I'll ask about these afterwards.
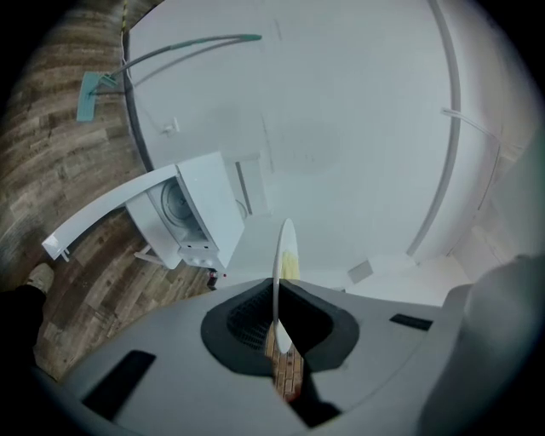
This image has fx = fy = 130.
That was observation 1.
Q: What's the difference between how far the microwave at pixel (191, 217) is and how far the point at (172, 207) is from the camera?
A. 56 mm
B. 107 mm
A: B.
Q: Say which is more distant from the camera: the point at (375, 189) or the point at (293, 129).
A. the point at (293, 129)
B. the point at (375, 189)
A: B.
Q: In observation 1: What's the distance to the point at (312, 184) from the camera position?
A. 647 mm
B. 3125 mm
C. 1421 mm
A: A.
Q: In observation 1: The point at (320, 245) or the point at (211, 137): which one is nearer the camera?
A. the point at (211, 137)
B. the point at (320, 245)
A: A.
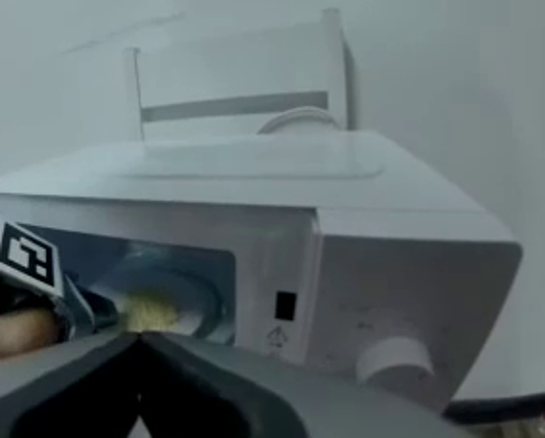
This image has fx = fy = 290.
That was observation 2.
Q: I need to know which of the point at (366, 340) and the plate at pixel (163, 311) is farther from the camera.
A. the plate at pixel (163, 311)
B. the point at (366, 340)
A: A.
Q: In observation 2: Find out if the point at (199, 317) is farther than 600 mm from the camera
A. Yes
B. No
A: B.
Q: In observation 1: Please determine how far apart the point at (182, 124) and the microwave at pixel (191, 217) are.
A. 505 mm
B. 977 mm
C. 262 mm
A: A.
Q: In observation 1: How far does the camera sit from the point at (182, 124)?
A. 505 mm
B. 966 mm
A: A.
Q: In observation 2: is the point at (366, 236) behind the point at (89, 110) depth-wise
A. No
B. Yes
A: A.
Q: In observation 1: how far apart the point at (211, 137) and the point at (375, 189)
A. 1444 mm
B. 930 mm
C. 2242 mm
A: B.
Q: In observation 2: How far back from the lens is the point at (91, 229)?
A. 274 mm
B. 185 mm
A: B.
